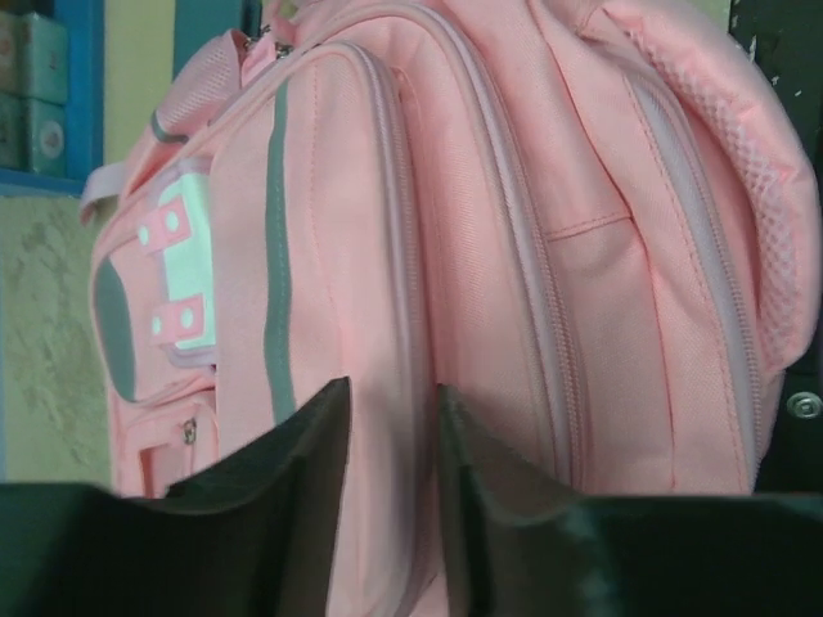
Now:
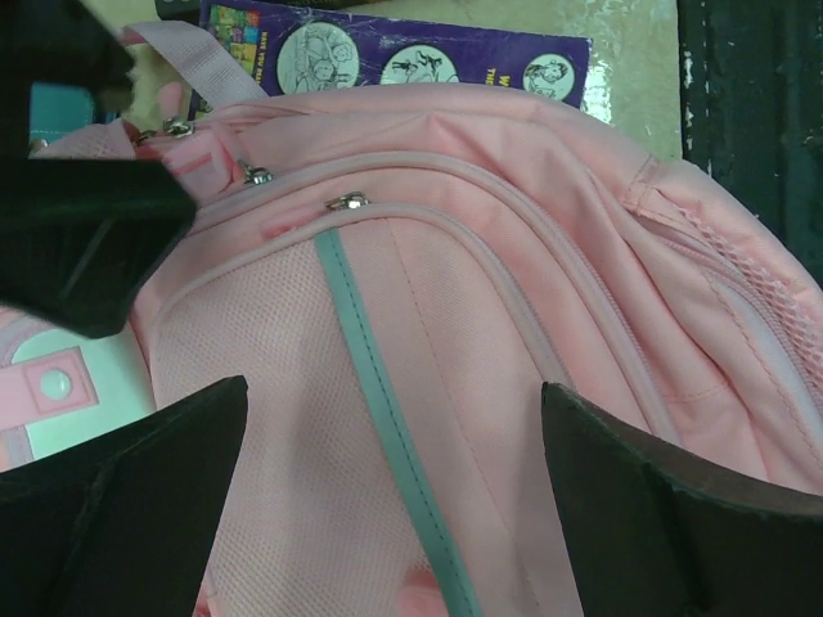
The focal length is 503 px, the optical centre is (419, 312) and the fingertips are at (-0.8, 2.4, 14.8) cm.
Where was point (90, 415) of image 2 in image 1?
[189, 243]
